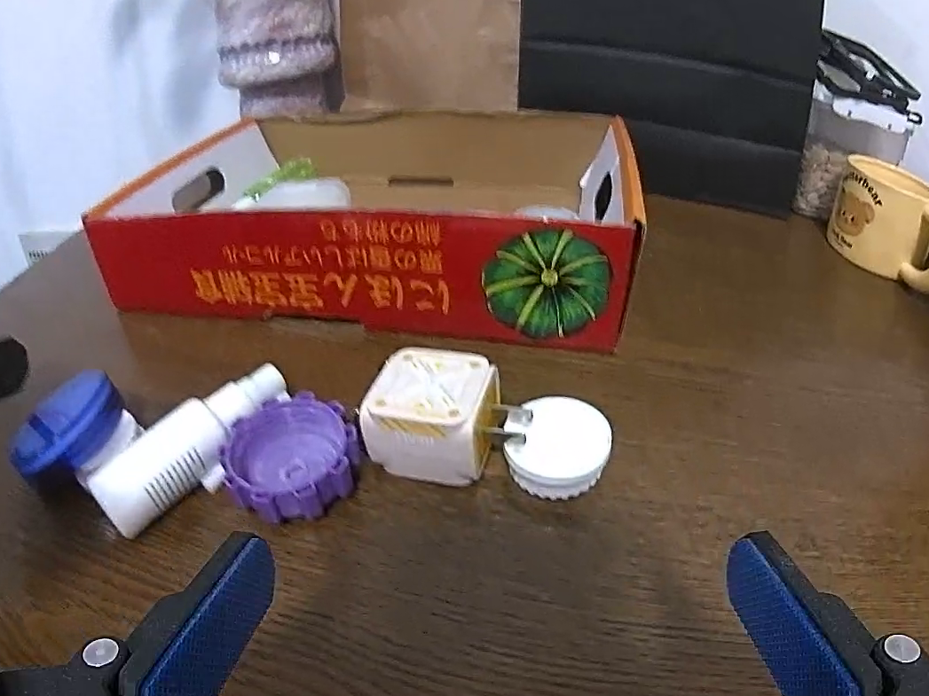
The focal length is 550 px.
Input: So how far away from us is the blue ridged lid at (78, 415) in this picture?
A) 0.08 m B) 0.18 m
Output: B)
Input: In three-dimensional space, how far apart are the white round lid at (562, 455) and the purple lid at (290, 459)?
A) 0.15 m B) 0.10 m C) 0.24 m D) 0.07 m
Output: B)
Input: narrower than 0.02 m, the white round lid at (562, 455)?
A) Yes B) No
Output: B)
Input: Find the distance between the blue ridged lid at (78, 415) and the cardboard box at (433, 251).
A) 0.18 m B) 0.11 m C) 0.07 m
Output: A)
